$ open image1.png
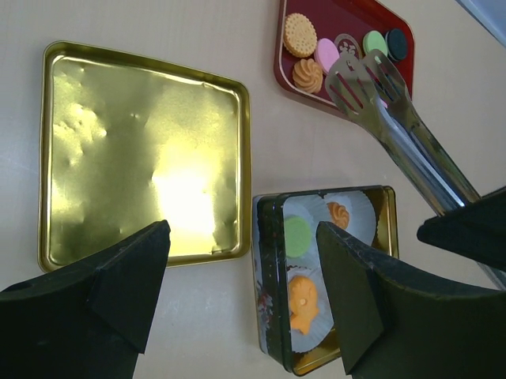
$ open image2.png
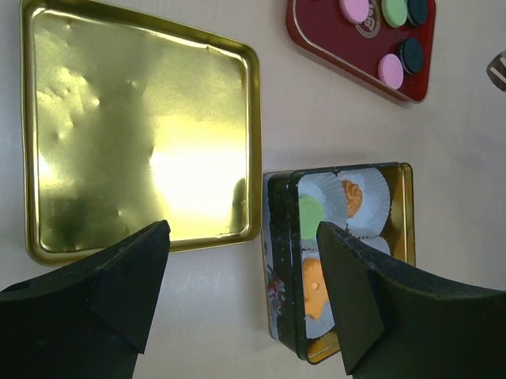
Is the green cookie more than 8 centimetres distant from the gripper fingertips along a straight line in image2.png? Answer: yes
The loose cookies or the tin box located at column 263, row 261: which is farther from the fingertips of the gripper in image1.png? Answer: the loose cookies
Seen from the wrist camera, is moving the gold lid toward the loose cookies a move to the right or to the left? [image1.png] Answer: right
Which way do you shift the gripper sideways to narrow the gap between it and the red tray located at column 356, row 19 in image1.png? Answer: right
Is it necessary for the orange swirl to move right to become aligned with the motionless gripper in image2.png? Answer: no
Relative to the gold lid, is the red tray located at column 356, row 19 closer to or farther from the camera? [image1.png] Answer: farther
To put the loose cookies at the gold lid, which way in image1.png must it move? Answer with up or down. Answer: down
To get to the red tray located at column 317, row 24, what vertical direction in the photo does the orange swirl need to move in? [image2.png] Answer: up
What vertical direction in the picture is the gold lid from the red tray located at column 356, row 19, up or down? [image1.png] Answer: down
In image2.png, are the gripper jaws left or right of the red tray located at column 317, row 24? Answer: left
